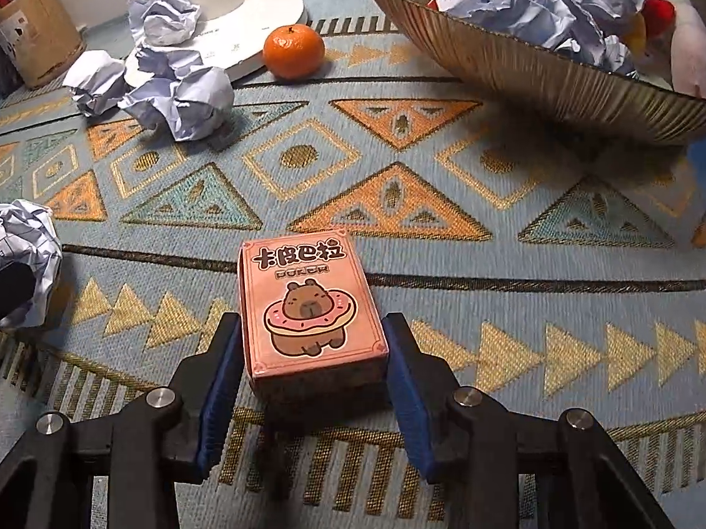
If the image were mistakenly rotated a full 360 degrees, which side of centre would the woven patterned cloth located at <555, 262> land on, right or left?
Right.
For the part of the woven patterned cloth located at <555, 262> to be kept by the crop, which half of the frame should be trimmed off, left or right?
Left.
